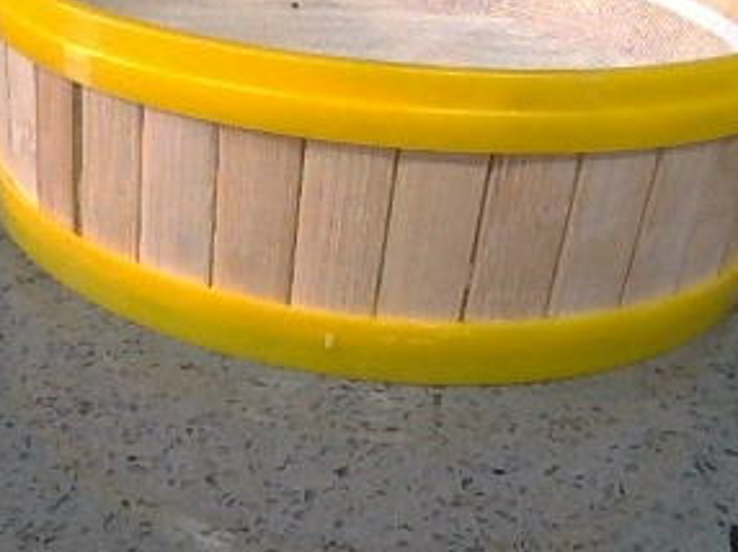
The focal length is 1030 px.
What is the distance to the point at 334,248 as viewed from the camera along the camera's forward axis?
0.21 meters

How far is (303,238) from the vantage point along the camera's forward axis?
0.21 meters

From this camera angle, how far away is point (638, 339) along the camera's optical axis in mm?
237

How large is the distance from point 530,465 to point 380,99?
0.248 ft

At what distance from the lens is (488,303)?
0.22 metres

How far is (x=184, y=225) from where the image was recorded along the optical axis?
21.3cm

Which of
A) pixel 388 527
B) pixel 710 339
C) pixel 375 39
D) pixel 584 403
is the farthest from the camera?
pixel 375 39

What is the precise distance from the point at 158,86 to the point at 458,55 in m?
0.17

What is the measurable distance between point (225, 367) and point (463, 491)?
0.06 meters

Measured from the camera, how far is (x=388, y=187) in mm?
201

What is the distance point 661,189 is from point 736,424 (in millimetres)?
52

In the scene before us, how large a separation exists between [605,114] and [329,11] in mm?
190

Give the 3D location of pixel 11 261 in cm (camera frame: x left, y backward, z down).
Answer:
(8.9, -24.8, -0.4)

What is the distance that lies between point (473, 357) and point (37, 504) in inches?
3.74

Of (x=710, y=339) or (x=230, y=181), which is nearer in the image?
(x=230, y=181)

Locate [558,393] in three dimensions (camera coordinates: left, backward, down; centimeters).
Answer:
(-4.0, -22.8, 2.5)

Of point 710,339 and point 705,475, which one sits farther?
point 710,339

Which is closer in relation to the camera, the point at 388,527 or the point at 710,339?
the point at 388,527

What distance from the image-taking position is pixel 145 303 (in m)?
0.22

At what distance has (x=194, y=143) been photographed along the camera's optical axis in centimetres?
20.3

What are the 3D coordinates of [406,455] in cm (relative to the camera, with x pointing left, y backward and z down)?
(-0.7, -20.3, 3.5)

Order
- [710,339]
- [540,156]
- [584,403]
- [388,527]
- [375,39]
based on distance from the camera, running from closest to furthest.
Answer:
1. [388,527]
2. [540,156]
3. [584,403]
4. [710,339]
5. [375,39]

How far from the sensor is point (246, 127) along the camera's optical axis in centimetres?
19.7
